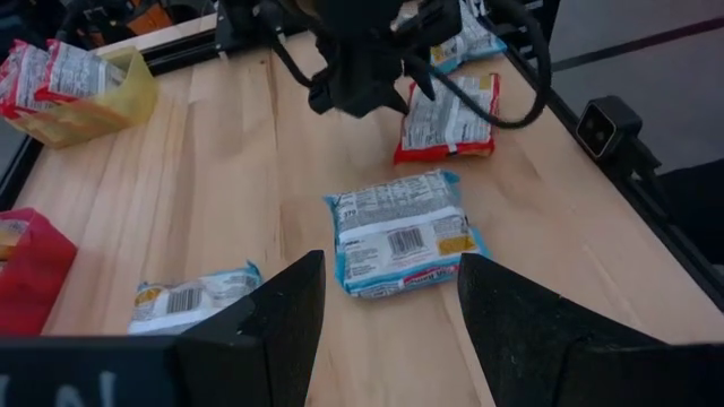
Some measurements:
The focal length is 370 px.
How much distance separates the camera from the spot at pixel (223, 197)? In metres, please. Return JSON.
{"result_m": 0.45}
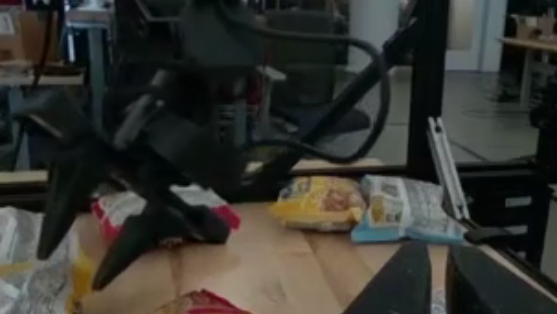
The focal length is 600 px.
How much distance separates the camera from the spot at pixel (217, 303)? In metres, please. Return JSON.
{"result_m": 0.45}
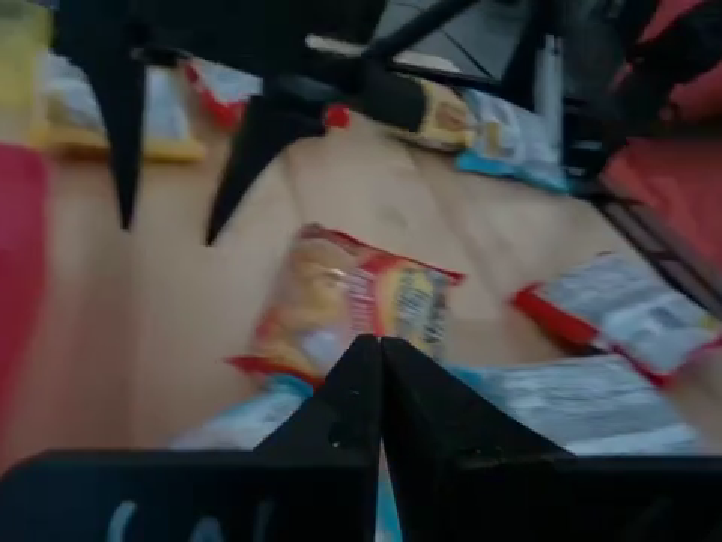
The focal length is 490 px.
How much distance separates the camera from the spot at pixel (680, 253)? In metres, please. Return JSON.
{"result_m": 2.57}
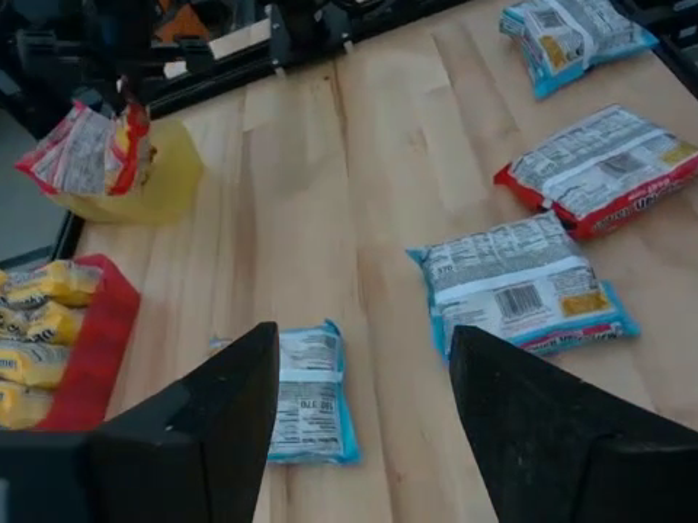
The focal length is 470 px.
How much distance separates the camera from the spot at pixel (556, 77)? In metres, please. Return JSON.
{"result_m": 0.50}
